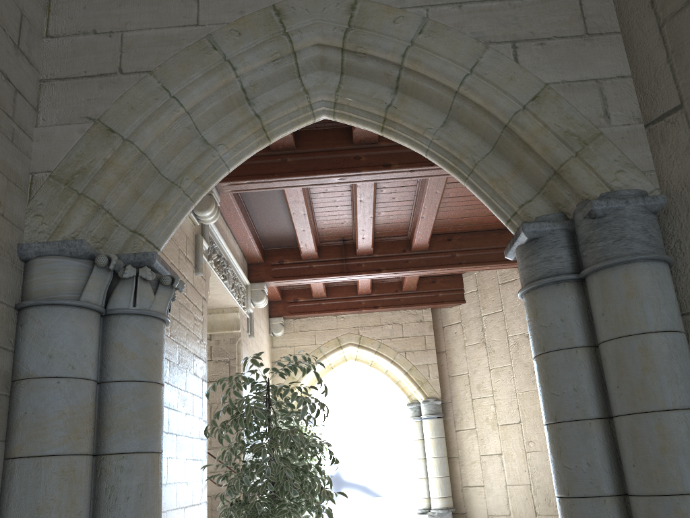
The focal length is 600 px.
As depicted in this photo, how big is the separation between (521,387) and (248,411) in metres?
4.75

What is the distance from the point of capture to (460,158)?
223 cm

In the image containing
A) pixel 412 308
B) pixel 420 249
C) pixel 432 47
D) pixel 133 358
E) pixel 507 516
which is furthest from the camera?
pixel 412 308

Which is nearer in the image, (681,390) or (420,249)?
(681,390)

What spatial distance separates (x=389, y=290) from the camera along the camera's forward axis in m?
7.81

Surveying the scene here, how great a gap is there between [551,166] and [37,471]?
1.91 m

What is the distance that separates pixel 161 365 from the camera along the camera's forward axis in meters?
2.10

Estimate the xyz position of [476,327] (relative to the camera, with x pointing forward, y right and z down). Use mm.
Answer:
(7565, 1661, 514)

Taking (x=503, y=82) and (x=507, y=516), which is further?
(x=507, y=516)

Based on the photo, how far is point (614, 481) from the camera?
1.84m

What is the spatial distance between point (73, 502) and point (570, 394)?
157 centimetres

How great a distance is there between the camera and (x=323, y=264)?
6374 millimetres

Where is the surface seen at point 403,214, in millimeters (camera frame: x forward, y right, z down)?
(5873, 580, -715)

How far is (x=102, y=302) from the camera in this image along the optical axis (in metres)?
2.02

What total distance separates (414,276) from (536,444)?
2.37m

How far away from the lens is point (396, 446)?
9170 millimetres

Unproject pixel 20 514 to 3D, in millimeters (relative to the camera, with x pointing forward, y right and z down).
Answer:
(1702, -925, 650)

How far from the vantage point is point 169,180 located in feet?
7.28

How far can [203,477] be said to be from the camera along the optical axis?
401 cm

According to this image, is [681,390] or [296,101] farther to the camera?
[296,101]

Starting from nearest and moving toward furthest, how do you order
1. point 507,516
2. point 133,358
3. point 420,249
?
1. point 133,358
2. point 420,249
3. point 507,516

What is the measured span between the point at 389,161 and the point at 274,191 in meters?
1.37

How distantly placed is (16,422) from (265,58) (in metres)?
1.48
